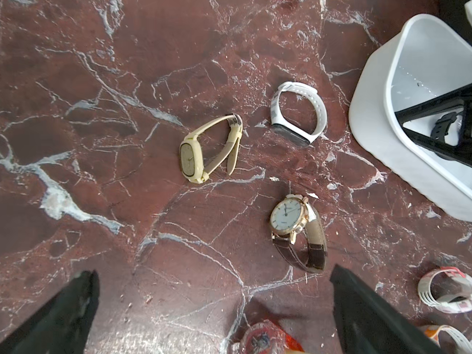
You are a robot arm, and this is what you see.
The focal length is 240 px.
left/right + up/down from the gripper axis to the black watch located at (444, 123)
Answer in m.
Right by 0.296 m; down by 0.032 m.

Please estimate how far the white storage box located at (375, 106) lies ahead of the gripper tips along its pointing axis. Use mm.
181 mm.

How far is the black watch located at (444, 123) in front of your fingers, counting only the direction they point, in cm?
22.5 cm.

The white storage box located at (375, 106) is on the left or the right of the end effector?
Right.

